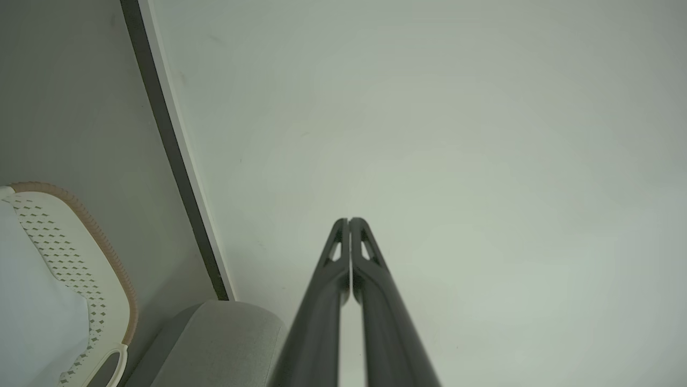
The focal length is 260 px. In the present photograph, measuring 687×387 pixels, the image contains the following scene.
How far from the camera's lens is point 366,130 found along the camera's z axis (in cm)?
64.6

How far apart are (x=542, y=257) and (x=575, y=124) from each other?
417 millimetres

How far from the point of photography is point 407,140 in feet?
2.150

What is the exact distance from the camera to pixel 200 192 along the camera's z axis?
2.423 feet

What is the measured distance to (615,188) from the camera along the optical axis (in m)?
0.690

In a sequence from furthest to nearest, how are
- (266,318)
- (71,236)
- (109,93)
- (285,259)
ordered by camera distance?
(285,259) > (266,318) > (109,93) > (71,236)

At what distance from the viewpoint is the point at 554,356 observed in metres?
1.063

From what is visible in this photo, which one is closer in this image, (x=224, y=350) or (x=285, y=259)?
(x=224, y=350)

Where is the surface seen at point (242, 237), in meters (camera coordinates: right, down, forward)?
(-0.319, 0.105, 0.822)

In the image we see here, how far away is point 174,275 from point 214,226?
174mm

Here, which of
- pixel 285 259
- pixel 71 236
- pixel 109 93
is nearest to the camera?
pixel 71 236

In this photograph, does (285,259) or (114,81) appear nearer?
(114,81)

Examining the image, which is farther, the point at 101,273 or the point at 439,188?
the point at 439,188

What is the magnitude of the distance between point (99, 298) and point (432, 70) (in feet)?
2.506

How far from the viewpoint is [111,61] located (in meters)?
0.514

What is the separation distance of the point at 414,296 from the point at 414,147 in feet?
1.776

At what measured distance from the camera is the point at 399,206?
747 mm

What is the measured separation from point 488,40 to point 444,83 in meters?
0.117

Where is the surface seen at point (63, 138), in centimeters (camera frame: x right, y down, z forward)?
(-48.7, -11.4, 42.8)

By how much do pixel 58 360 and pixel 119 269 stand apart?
0.163 m

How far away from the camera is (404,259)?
0.842 metres

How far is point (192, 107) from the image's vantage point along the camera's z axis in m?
0.632

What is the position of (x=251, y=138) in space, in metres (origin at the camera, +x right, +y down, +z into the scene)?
(-0.235, -0.167, 0.665)
